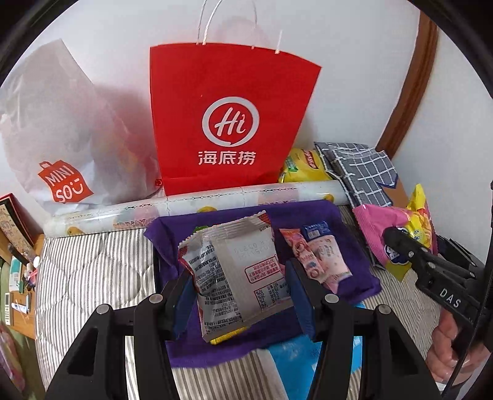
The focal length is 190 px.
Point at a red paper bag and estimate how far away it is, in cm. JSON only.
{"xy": [228, 123], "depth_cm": 25.2}
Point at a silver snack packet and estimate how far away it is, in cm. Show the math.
Position in the image: (237, 271)
Opposite edges: (196, 289), (279, 265)
Apparent size = √((279 - 196)² + (289 - 265)²) = 86 px
Real size ≈ 4.9 cm
Distance from the camera = focal length × real size / apparent size = 190 × 4.9 / 86 = 10.8 cm
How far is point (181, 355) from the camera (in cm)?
16.1
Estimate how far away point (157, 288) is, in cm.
20.4
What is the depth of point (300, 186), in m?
0.347
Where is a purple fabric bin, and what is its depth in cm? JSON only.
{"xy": [341, 241], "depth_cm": 31.7}
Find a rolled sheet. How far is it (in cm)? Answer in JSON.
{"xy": [216, 200], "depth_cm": 29.6}
